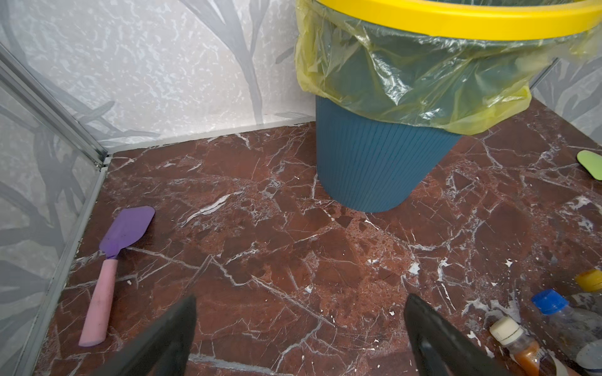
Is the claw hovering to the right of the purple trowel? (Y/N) Y.
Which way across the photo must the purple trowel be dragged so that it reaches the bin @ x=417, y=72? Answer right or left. Right.
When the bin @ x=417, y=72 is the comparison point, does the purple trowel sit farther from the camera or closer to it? Farther.
